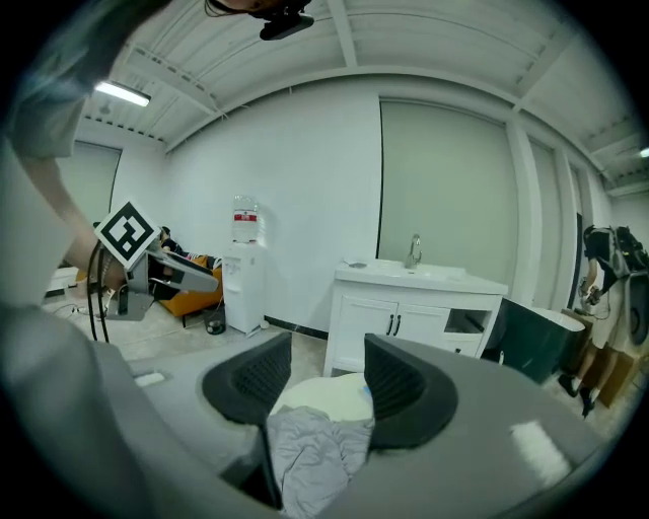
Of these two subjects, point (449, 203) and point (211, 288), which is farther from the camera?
point (449, 203)

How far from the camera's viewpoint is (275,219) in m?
1.368

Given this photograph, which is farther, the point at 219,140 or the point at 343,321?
the point at 219,140

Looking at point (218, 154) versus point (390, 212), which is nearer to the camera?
point (390, 212)

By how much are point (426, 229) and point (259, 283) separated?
1574 mm

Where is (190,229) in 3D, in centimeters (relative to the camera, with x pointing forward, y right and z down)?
(177.6, -191.7, -44.2)

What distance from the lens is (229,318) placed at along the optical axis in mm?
1327

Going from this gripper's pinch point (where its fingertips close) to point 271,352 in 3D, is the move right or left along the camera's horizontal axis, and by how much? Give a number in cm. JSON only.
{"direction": "left", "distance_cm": 2.3}

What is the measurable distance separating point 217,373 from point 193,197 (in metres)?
2.631

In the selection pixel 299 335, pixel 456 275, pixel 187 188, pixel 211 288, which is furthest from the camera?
pixel 187 188

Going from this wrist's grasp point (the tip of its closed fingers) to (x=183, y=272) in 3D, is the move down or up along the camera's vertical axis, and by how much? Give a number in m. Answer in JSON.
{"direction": "up", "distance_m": 0.037}

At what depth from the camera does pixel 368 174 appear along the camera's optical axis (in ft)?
3.656

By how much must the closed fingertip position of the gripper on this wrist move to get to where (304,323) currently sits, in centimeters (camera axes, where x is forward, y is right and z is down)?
(129.1, -17.6, 55.3)

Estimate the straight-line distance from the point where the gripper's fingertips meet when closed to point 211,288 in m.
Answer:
0.199

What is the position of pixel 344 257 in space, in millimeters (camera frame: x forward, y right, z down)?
(1229, 164, -19)

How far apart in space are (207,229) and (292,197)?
1.254 meters

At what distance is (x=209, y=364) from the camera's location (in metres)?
0.050

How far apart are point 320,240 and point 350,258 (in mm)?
290

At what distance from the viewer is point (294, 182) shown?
128.2 centimetres

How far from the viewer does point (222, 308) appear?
58.02 inches

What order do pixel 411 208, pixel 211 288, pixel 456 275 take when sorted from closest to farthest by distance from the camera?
pixel 211 288
pixel 456 275
pixel 411 208

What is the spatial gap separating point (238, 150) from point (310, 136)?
2.934 feet

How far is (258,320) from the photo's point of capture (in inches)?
55.86

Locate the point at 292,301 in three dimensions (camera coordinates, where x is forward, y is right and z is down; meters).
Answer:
(1.409, -0.296, 0.389)

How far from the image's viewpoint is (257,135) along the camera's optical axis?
4.379ft

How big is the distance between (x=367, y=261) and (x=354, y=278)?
0.480 metres

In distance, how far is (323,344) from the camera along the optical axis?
127.6 cm
